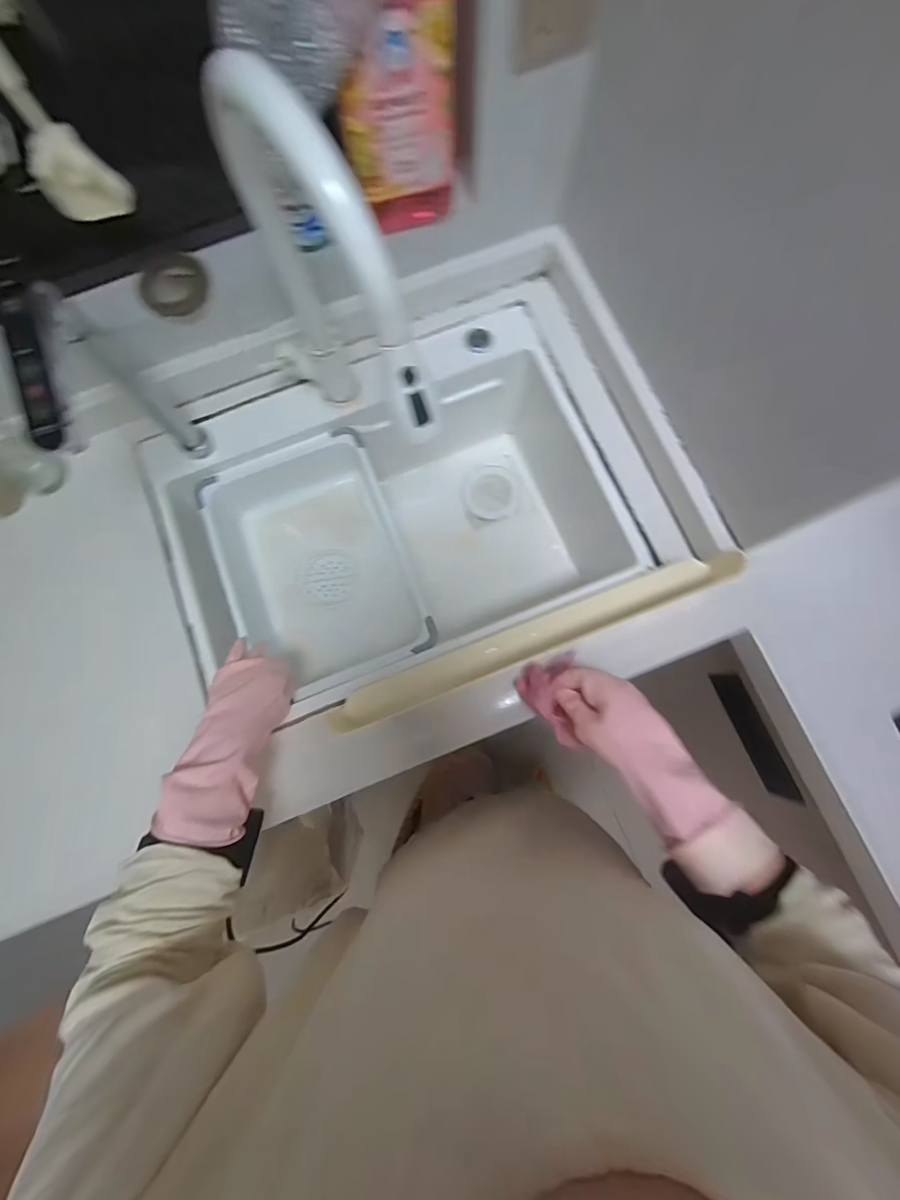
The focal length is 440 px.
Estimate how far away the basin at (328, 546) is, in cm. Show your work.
Edge pixels: (268, 452), (353, 675)
Physical size ≈ 36.3 cm
Size in pixels = √((353 − 268)² + (675 − 452)²) = 239 px
Distance from the camera = focal length × physical size ÷ size in pixels = 440 × 36.3 ÷ 239 = 66.8 cm
